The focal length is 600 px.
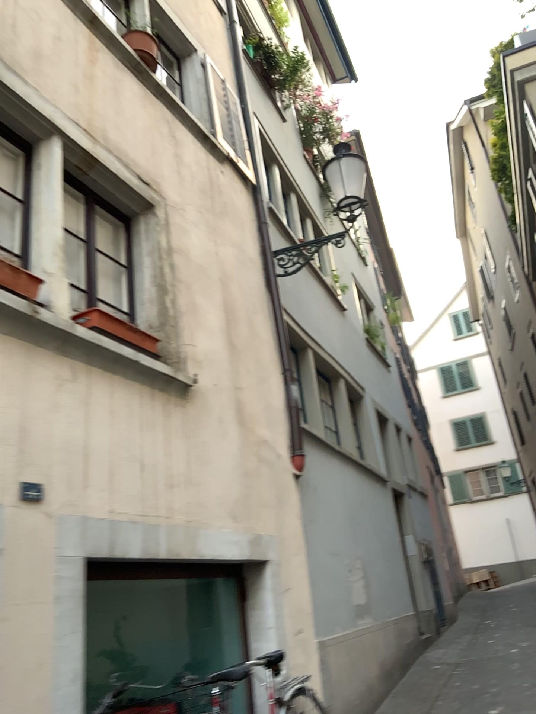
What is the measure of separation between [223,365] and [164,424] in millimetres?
981

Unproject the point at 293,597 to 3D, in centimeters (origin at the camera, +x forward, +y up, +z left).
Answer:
(432, -175, -17)

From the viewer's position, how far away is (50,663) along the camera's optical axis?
2.42 metres

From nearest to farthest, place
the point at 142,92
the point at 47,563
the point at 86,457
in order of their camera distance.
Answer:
the point at 47,563, the point at 86,457, the point at 142,92

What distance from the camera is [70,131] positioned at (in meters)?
3.57

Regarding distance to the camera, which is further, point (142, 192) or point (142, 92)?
point (142, 92)

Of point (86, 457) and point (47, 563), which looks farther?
point (86, 457)

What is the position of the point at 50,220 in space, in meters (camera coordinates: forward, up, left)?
(3.31, 0.75, 1.21)

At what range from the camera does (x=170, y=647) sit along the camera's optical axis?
4.13m

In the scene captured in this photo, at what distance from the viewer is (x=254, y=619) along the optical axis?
13.5 ft

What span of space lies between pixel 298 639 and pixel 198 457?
5.07 feet

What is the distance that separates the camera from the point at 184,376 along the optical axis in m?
3.87

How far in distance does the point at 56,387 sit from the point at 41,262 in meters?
0.74

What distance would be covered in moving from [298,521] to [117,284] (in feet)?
7.78

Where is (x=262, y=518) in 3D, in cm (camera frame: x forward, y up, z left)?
(438, -120, 5)

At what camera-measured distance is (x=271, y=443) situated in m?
4.84

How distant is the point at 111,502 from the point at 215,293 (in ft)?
7.09

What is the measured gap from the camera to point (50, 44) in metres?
3.74

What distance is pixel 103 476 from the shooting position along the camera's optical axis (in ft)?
9.94

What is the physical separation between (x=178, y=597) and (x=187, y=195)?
123 inches

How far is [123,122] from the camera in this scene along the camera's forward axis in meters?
4.28

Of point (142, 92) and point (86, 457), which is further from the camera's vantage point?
point (142, 92)

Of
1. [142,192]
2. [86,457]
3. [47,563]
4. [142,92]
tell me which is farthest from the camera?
[142,92]
